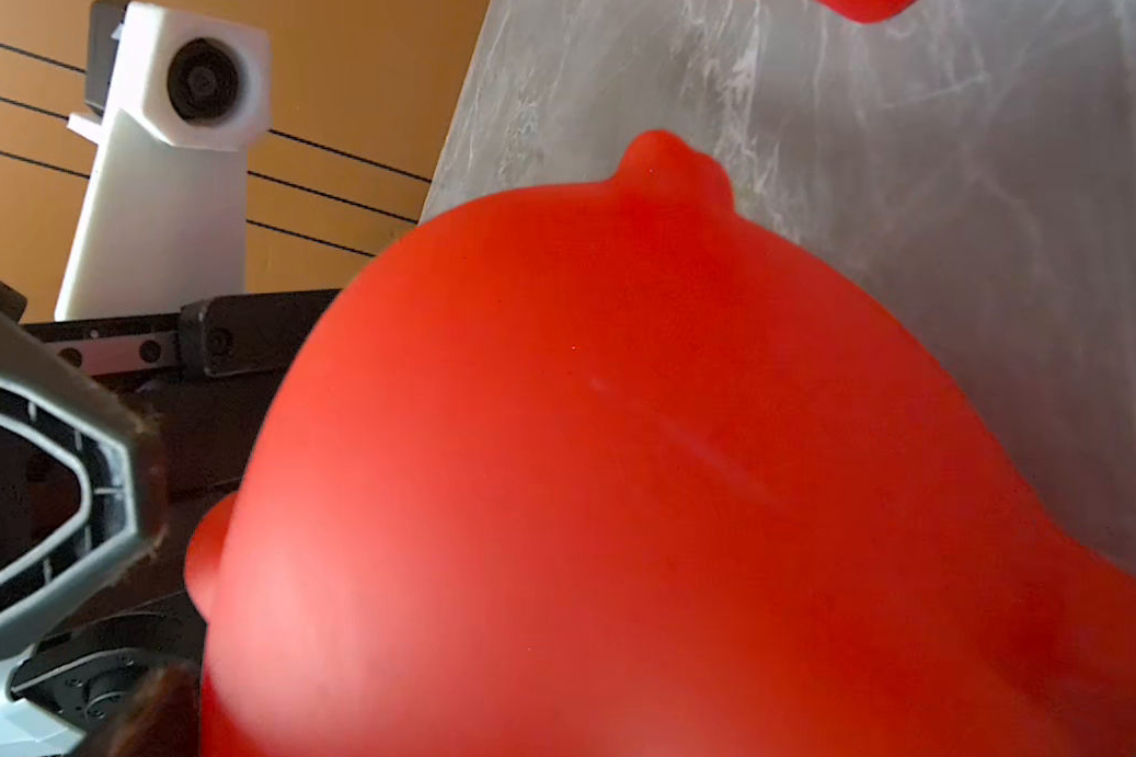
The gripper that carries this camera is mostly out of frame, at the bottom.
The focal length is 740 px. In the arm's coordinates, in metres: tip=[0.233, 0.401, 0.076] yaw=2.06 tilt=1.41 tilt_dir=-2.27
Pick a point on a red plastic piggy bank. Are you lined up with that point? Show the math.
Red plastic piggy bank: pixel (523, 690)
Spot straight below the gripper: (501, 706)
Gap right in the image ≈ 0.031 m
Gap up in the image ≈ -0.006 m (measured in the arm's xy plane; from this camera angle, the point appears above the landing spot)
Image right, in the arm's axes = (cos(yaw), sin(yaw)) = (cos(2.06), sin(2.06)) = (-0.470, 0.883)
Image up, in the arm's axes = (-sin(yaw), cos(yaw)) = (-0.883, -0.470)
Move = gap right × image right + gap up × image up = 0.031 × (-0.470, 0.883) + (-0.006) × (-0.883, -0.470) = (-0.009, 0.030) m
New position = tip + move = (0.233, 0.401) + (-0.009, 0.030) = (0.224, 0.431) m
Distance to move = √((-0.009)² + 0.030²) = 0.031 m
Lined up (within 0.02 m)? 0.031 ≥ 0.02, so no
